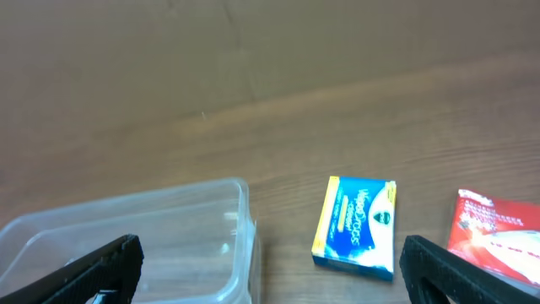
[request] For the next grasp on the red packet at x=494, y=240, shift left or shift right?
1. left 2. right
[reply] 2. right
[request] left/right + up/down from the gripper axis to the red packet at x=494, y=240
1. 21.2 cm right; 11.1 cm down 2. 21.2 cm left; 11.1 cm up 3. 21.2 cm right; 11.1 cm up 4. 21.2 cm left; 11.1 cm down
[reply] 1. 21.2 cm right; 11.1 cm down
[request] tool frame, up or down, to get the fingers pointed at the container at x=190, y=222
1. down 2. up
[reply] 1. down
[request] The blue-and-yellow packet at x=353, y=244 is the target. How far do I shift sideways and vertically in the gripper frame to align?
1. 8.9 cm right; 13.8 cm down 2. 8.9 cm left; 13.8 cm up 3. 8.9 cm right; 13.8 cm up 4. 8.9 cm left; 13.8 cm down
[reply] 1. 8.9 cm right; 13.8 cm down
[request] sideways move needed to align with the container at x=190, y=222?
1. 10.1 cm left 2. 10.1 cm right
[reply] 1. 10.1 cm left
